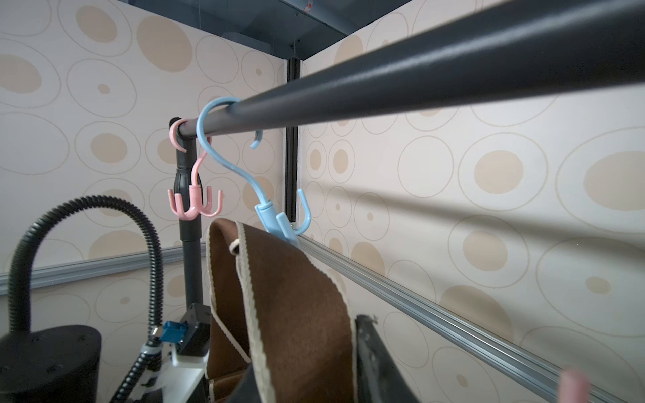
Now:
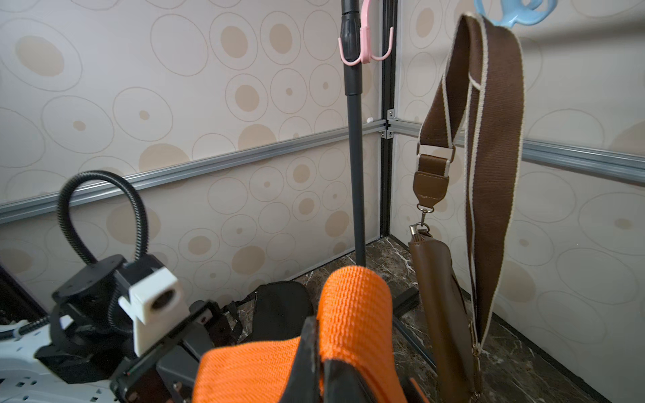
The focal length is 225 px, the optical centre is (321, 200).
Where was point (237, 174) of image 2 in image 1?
[79, 288]
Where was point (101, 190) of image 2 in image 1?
out of view
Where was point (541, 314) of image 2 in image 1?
out of view
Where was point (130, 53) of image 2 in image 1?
out of view
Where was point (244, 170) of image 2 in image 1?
[91, 283]
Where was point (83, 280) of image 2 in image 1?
moved
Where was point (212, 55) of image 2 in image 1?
[74, 157]
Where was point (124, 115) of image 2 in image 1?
out of view
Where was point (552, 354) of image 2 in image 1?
out of view
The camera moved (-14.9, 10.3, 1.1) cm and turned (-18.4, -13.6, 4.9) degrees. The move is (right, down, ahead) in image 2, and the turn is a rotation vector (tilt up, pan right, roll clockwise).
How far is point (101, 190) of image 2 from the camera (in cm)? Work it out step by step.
In image 1: out of view, so can't triangulate
Estimated depth ≈ 48.1 cm
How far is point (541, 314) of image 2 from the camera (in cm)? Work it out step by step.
In image 1: out of view, so can't triangulate
Estimated depth ≈ 52.5 cm
